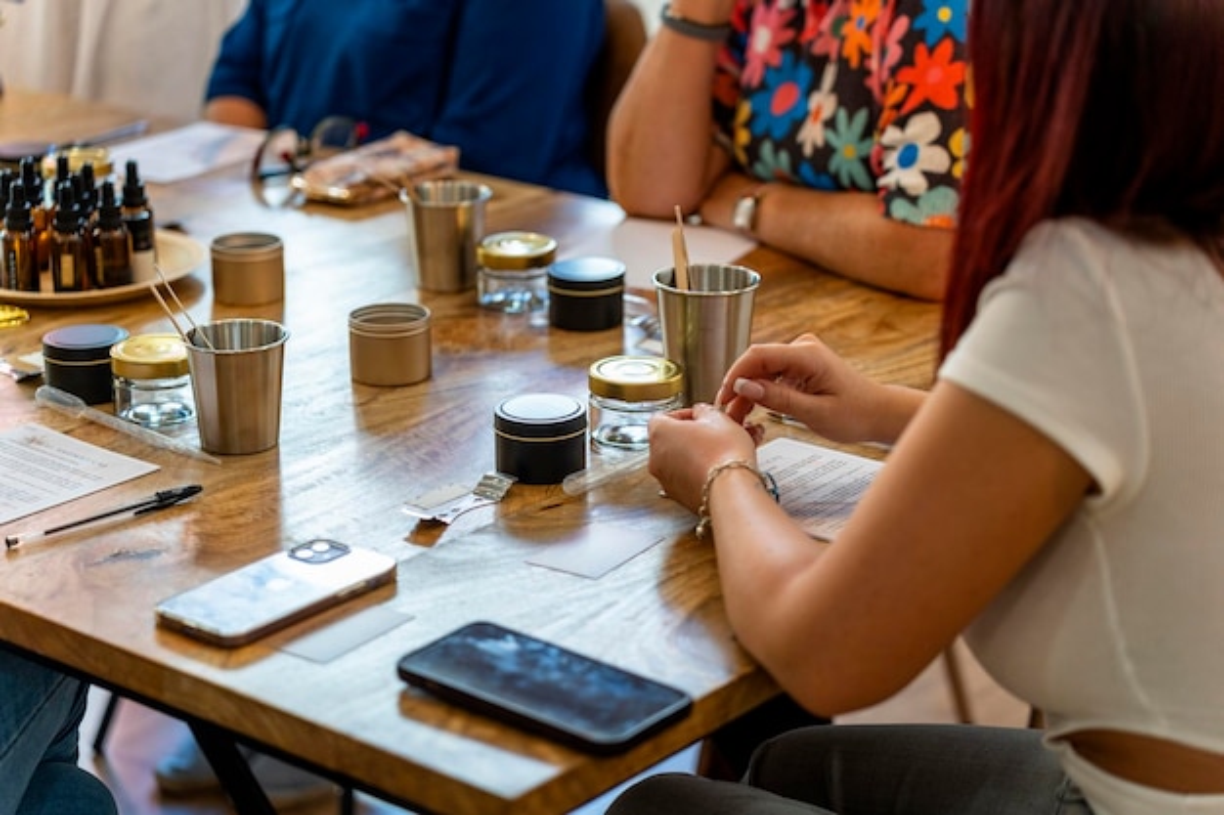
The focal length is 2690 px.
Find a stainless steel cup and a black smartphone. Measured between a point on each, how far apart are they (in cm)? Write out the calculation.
Stainless steel cup: pixel (706, 323), depth ~ 175.9 cm
Black smartphone: pixel (544, 688), depth ~ 140.0 cm
Offset across the image ~ 22.4 cm
Depth offset = 175.9 - 140.0 = 35.9 cm
Distance = sqrt(offset across the image**2 + depth offset**2) = sqrt(22.4**2 + 35.9**2) = 42.3 cm
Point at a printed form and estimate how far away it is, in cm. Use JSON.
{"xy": [816, 483], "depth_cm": 165.7}
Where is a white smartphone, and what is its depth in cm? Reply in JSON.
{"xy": [274, 591], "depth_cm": 149.3}
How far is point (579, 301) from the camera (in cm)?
193.6
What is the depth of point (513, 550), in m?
1.562
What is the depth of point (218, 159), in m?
2.454
